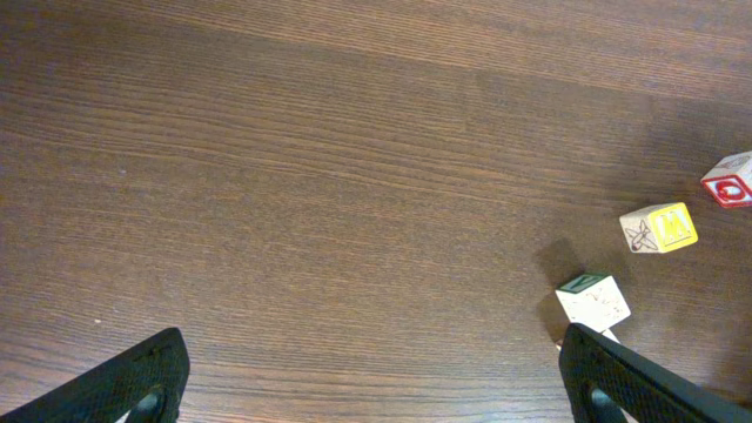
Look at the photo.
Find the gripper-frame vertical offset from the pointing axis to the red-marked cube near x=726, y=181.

down: 3.4 centimeters

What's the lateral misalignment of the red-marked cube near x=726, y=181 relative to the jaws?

right: 26.9 centimeters

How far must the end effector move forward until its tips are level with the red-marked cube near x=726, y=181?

roughly 20.2 centimeters

